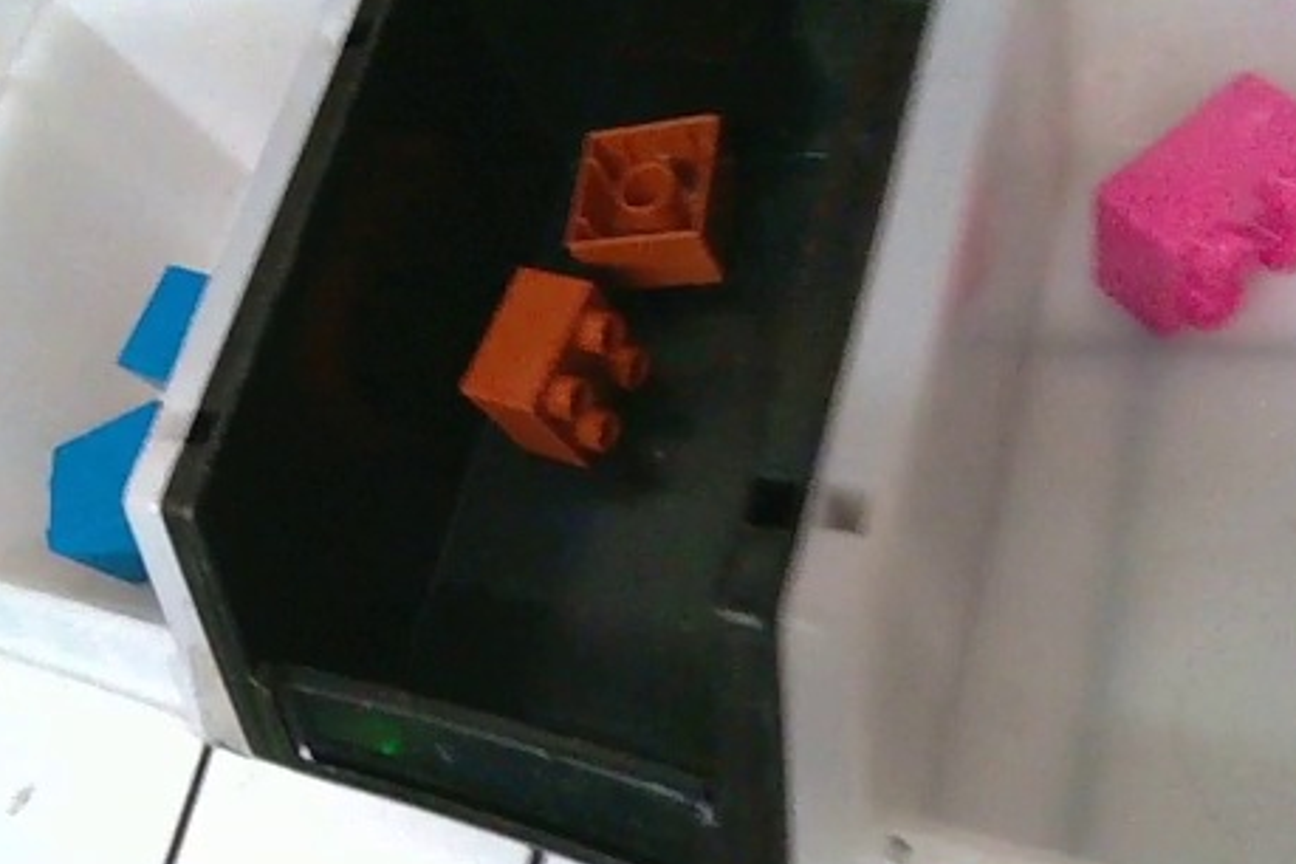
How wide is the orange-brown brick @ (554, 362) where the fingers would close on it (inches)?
1.2 in

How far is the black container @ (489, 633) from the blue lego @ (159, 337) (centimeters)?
12.6 cm

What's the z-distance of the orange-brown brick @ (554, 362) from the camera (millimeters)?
235 mm

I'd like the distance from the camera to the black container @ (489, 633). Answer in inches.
10.0 in

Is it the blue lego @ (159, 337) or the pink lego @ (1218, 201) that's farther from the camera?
the blue lego

